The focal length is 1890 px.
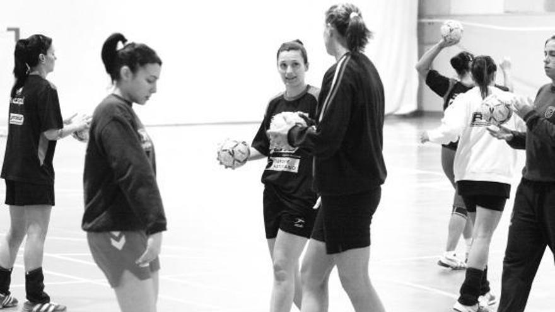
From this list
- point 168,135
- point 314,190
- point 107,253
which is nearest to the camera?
point 107,253

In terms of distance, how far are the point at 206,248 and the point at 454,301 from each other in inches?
166

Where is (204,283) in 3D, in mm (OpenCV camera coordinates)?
(-602, 1053, 15645)

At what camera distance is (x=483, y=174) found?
1386 centimetres

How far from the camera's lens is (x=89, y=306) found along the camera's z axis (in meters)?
14.2

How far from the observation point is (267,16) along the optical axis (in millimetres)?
47888

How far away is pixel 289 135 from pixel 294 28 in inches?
1534

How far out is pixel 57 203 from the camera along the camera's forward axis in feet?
76.6

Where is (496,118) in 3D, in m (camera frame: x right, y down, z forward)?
(1.41, -0.24, 12.25)

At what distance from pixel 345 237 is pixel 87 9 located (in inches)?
1314

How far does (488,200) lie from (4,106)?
27940mm

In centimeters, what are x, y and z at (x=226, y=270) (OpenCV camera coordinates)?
(-45, 100, 1660)

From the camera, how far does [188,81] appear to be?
45.9 metres

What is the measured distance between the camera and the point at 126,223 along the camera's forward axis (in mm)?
8523

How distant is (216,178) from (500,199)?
14.6 metres

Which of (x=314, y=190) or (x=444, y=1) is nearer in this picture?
(x=314, y=190)

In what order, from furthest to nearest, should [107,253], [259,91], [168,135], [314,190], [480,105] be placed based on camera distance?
[259,91] > [168,135] > [480,105] > [314,190] > [107,253]

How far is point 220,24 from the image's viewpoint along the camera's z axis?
152ft

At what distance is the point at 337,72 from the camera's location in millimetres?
9764

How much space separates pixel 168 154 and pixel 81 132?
65.9 ft

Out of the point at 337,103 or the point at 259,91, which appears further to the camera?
the point at 259,91

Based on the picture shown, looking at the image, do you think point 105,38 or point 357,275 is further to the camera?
point 105,38
